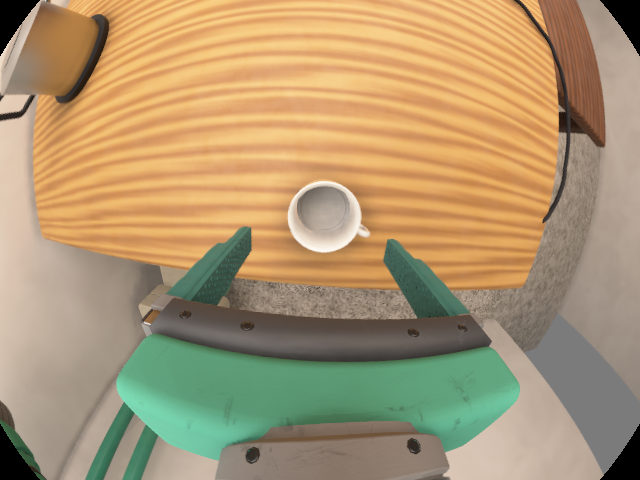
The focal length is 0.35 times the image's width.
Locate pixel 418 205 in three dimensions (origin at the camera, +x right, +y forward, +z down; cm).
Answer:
(14.1, 29.5, -5.0)

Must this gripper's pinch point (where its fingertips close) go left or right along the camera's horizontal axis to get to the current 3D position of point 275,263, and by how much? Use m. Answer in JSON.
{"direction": "left", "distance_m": 0.065}

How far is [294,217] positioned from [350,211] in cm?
7.4

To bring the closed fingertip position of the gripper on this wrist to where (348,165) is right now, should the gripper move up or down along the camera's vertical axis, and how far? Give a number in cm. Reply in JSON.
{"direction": "up", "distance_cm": 10.1}

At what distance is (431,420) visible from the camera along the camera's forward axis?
38mm

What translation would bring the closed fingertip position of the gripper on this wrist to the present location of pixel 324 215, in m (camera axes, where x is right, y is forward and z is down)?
(0.007, 0.087, -0.037)

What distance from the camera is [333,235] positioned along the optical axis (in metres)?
0.29

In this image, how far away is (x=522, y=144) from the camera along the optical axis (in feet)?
0.83

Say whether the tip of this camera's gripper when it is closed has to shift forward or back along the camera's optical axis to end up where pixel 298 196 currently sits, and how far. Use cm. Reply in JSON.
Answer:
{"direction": "forward", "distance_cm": 2.3}

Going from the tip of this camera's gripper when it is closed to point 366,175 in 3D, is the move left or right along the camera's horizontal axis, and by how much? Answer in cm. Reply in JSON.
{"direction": "right", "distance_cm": 6.2}

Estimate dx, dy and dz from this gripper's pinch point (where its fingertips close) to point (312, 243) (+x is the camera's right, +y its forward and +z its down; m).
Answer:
(-0.008, 0.050, 0.000)

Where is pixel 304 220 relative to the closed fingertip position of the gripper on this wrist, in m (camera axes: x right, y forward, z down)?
(-0.020, 0.088, -0.030)

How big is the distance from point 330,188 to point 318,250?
8.6cm

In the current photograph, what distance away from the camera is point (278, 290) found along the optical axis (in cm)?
122.4

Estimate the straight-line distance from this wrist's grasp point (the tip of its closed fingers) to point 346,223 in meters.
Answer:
0.09

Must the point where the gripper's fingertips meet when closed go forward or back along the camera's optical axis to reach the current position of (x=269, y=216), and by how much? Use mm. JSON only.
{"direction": "forward", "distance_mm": 91}

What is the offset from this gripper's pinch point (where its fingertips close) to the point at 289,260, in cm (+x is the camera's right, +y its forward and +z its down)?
(-4.4, 11.4, 2.6)

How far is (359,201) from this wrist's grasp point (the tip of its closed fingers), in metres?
0.12

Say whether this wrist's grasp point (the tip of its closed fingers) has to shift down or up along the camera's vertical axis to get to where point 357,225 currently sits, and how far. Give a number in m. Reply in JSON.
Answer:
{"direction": "up", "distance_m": 0.020}

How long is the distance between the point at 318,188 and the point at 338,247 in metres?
0.09
